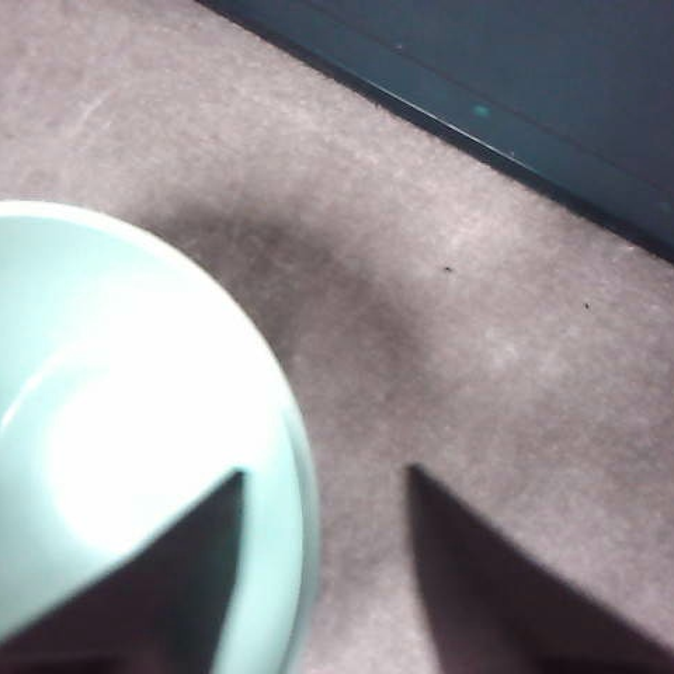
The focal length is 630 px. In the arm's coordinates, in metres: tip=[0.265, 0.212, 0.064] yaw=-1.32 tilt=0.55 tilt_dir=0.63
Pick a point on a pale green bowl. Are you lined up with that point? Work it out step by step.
Pale green bowl: pixel (56, 358)
Going straight down, the gripper lands at: (327, 487)
Gap right in the image ≈ -0.076 m
Gap up in the image ≈ 0.028 m
Image right, in the arm's axes = (cos(yaw), sin(yaw)) = (cos(-1.32), sin(-1.32)) = (0.248, -0.969)
Image up, in the arm's axes = (-sin(yaw), cos(yaw)) = (0.969, 0.248)
Move = gap right × image right + gap up × image up = -0.076 × (0.248, -0.969) + 0.028 × (0.969, 0.248) = (0.008, 0.081) m
Goal = tip + move = (0.265, 0.212) + (0.008, 0.081) = (0.273, 0.293) m
Distance to move = √(0.008² + 0.081²) = 0.081 m
Lined up (within 0.02 m)? 0.081 ≥ 0.02, so no
